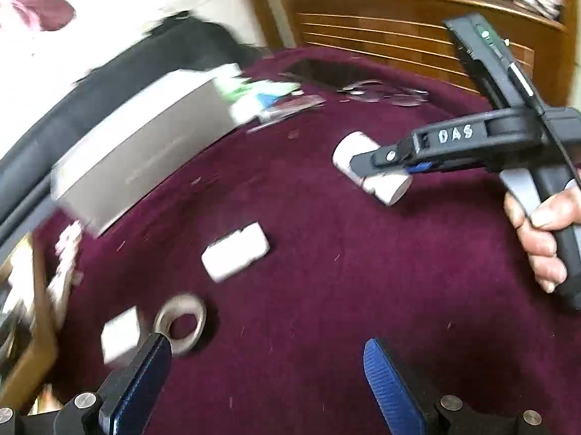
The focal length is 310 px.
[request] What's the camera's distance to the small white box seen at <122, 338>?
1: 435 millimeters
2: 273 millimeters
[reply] 2
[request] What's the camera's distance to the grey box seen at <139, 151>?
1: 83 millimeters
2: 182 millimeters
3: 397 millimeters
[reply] 3
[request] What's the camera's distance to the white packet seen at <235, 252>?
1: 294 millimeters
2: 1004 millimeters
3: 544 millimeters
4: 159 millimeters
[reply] 1
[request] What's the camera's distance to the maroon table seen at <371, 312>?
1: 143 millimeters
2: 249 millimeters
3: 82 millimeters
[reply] 2
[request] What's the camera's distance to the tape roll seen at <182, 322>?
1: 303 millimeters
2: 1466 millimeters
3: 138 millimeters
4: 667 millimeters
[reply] 1
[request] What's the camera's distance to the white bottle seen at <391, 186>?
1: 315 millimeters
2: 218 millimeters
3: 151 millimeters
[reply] 2
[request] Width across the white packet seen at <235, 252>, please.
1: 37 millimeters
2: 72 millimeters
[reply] 1
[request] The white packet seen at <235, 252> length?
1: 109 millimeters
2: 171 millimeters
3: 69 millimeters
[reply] 3
